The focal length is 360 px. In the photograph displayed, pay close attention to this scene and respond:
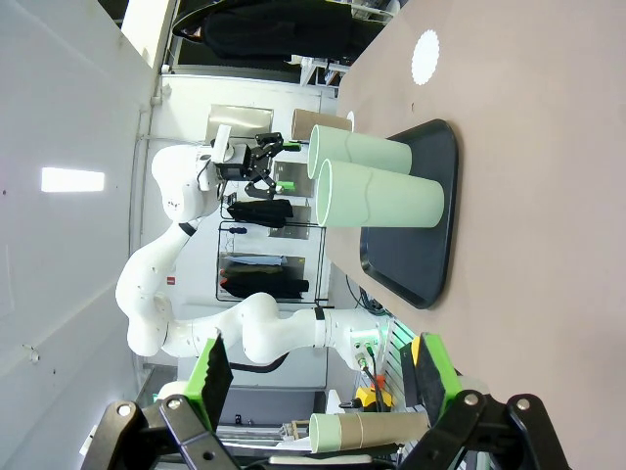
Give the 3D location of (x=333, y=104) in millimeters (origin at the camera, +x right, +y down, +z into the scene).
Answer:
(188, -1800, 4371)

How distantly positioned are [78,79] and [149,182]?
198.0 centimetres

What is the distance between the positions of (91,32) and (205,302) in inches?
128.19

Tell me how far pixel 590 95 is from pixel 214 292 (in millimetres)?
4348

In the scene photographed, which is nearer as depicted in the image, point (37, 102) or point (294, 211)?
point (37, 102)

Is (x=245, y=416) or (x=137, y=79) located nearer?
(x=137, y=79)

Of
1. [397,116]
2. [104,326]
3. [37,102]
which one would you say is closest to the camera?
[397,116]

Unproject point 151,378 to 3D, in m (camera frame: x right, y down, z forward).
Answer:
(-2.188, 1.764, 4.065)

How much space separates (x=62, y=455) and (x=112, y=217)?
2.370m

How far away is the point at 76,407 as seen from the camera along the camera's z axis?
233.7 cm

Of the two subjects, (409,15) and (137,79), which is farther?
(137,79)

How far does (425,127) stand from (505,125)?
16.8 centimetres

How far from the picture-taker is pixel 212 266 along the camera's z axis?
165.88 inches

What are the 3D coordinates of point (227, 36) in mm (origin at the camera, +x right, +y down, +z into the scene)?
(-619, -1401, 2080)

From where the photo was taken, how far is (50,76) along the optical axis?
1.751m

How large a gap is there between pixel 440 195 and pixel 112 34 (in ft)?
11.299

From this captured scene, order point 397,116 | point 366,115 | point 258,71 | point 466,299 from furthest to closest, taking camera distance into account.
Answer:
point 258,71, point 366,115, point 397,116, point 466,299

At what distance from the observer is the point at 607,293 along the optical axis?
7.73 inches

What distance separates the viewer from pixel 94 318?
9.402 ft

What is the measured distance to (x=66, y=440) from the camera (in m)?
2.044

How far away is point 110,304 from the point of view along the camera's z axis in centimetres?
325.5

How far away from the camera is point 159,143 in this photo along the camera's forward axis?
13.236ft

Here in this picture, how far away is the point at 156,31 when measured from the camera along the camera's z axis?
133.19 inches
